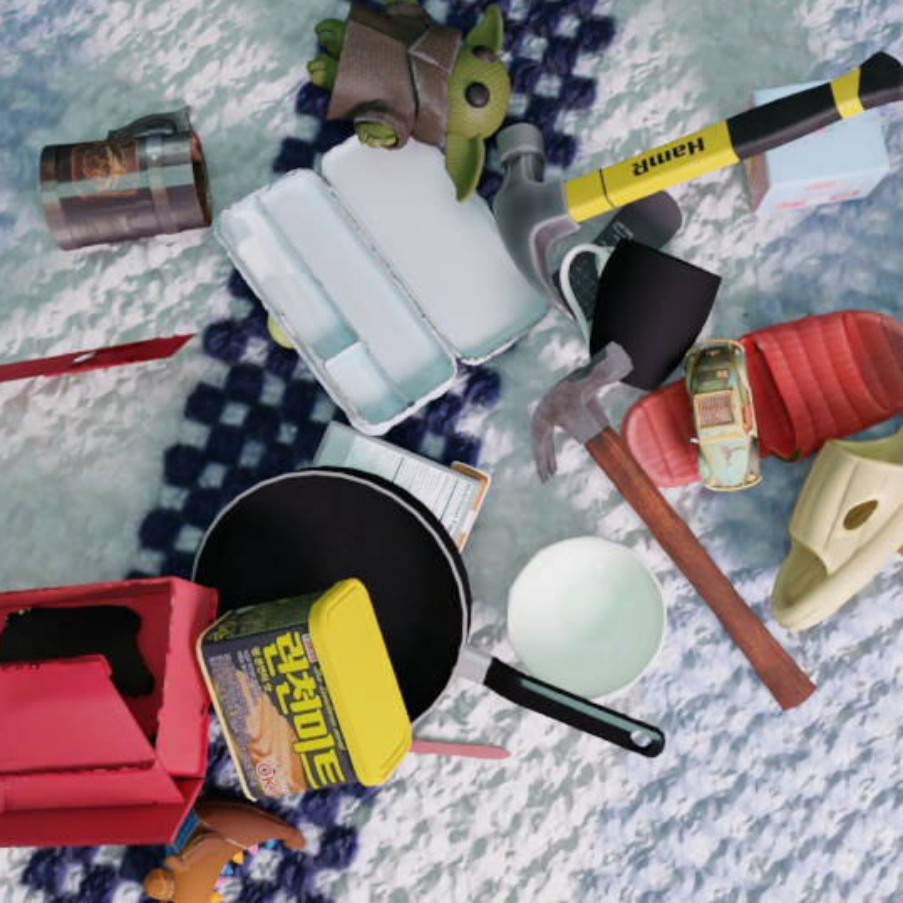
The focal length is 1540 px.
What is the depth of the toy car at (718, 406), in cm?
112.2
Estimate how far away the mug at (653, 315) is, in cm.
116.1
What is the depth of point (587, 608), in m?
1.10
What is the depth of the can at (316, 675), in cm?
105.4
